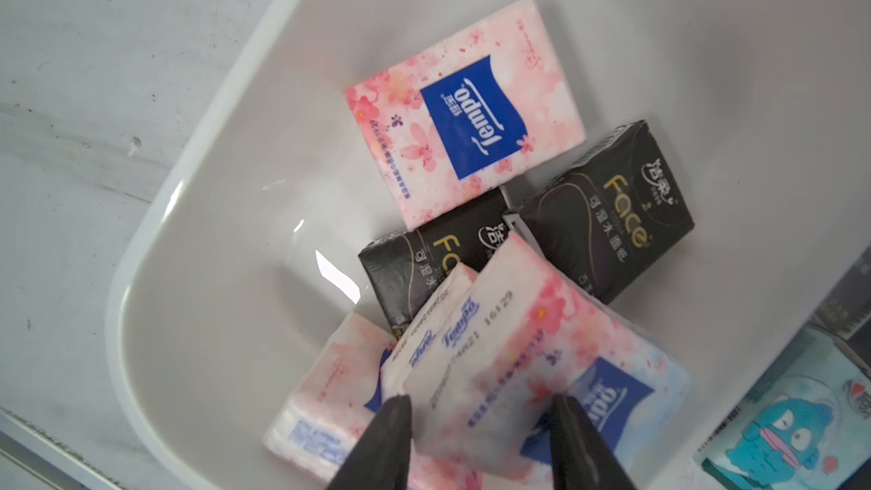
alignment offset from the gripper axis to the storage box seen at (216, 199)	Left by 0.083 metres; up by 0.040 metres.
end effector approach offset of the storage box seen at (216, 199)	0.039 metres.
